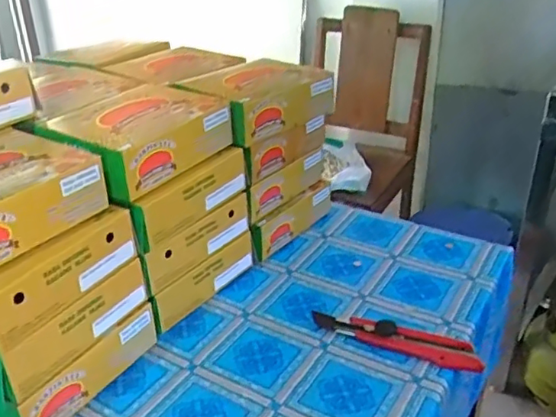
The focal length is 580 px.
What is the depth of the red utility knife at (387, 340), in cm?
59.1
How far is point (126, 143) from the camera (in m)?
0.58
